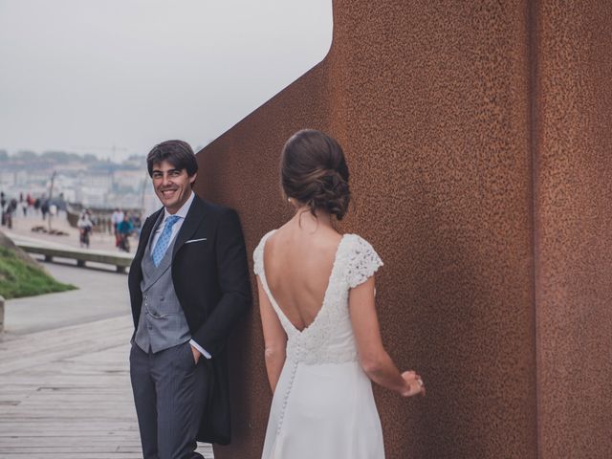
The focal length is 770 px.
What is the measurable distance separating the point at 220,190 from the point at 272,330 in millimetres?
2300

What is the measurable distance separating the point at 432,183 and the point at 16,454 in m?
3.75

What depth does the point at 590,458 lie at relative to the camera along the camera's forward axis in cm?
186

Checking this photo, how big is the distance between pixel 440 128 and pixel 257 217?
5.07ft

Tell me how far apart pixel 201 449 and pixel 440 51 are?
3801mm

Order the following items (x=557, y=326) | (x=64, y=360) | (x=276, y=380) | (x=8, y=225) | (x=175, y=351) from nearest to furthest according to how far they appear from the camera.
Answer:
(x=557, y=326) → (x=276, y=380) → (x=175, y=351) → (x=64, y=360) → (x=8, y=225)

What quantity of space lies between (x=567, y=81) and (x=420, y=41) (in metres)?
0.54

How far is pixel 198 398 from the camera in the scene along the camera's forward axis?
3.23m

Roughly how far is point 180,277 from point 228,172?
41.7 inches

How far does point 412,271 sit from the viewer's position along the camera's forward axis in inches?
90.4

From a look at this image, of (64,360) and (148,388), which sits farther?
(64,360)

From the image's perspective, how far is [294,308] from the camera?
1.93 meters

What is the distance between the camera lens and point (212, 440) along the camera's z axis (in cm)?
338

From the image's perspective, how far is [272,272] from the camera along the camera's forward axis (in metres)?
1.94

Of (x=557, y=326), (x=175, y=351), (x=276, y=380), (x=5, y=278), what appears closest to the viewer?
(x=557, y=326)

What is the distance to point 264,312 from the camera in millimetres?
2049

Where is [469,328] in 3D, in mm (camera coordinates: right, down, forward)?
(427, 257, 2010)

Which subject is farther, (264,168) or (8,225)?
(8,225)

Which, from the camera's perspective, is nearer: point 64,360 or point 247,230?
point 247,230

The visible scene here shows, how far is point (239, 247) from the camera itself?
3408 millimetres

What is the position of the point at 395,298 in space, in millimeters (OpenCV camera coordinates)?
(281, 218, 2428)

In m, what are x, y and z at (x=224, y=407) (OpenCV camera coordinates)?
(-0.36, 0.78, 3.38)

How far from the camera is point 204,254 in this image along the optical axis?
10.7ft
